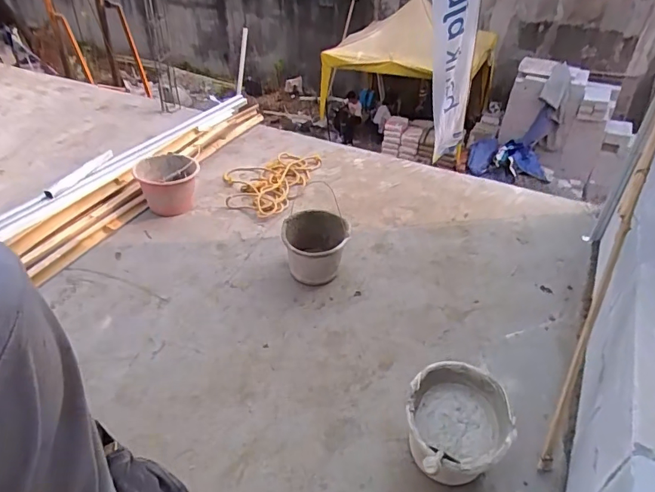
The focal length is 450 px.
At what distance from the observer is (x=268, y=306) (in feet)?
5.641

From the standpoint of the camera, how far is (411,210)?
7.299 feet

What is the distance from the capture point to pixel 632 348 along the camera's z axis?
3.650 feet

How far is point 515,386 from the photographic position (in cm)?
153.0

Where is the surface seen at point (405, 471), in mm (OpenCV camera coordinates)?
(206, 594, 1207)

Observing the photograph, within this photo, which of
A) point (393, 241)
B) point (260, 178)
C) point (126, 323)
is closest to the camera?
point (126, 323)

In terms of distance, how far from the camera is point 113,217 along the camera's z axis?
6.707 feet

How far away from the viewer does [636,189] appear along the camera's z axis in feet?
3.964

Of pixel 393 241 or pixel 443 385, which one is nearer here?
pixel 443 385

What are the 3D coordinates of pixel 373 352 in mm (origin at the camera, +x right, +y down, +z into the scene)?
(158, 367, 1574)

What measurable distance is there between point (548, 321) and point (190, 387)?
1262mm

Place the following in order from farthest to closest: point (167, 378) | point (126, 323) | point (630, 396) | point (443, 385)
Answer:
point (126, 323) → point (167, 378) → point (443, 385) → point (630, 396)

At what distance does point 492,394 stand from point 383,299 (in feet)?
1.946

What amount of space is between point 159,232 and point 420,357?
1253mm

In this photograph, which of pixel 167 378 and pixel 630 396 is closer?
pixel 630 396

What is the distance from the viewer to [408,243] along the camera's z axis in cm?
202.9

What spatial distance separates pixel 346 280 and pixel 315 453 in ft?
2.308

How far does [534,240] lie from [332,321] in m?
1.022

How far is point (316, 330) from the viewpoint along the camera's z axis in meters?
1.567

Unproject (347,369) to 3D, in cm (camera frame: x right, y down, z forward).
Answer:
(6.4, 39.7, 146.2)

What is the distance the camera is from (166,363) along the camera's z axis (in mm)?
1457

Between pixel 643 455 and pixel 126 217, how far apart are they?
81.19 inches
